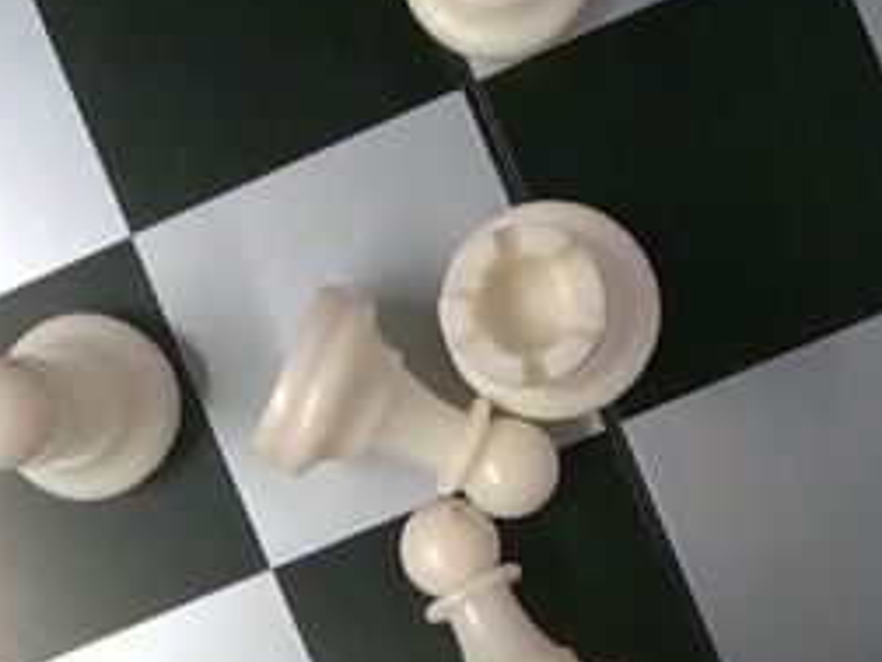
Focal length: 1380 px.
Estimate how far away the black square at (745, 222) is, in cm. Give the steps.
Physical size: about 3.1 cm
Edges: (651, 7), (798, 344)
Size in the image = sqrt((798 - 651)^2 + (344 - 7)^2) = 368 px
Distance from the camera = focal length * physical size / size in the image = 1380 * 3.1 / 368 = 11.6 cm
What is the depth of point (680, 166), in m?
0.116
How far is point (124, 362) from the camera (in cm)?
11.5
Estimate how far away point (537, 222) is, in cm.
11.1
